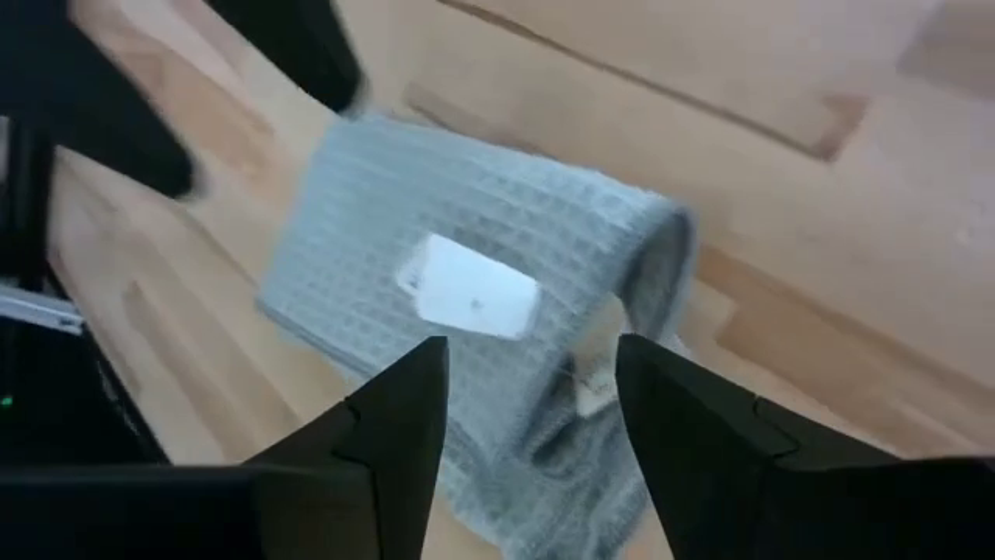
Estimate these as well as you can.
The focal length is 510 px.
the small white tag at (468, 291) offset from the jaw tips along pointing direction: 1.6 in
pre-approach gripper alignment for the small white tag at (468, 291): left: 0.7 in, then up: 0.0 in
